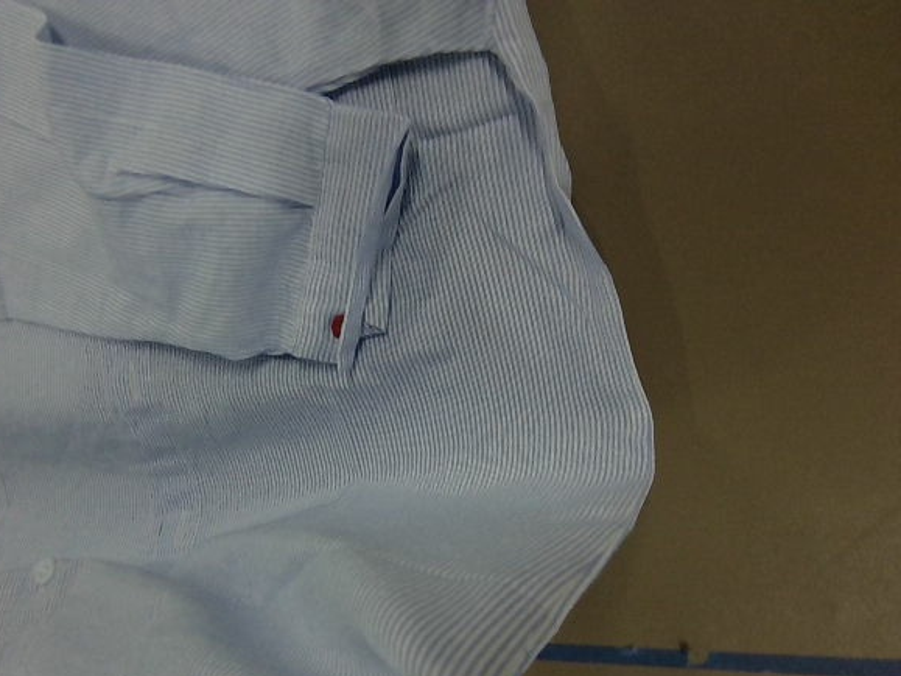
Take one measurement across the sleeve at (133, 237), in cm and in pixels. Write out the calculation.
Physical size ≈ 14.5 cm
Edge pixels: (116, 337), (164, 63)
Apparent size = √((164 - 116)² + (337 - 63)²) = 278 px
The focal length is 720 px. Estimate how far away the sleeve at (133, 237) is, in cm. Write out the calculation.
Distance from the camera = focal length × physical size / apparent size = 720 × 14.5 / 278 = 37.6 cm
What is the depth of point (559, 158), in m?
0.291
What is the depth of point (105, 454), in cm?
43.0
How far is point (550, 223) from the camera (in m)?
0.301
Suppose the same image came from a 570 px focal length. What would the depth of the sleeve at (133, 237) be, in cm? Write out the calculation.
Distance from the camera = focal length × physical size / apparent size = 570 × 14.5 / 278 = 29.7 cm
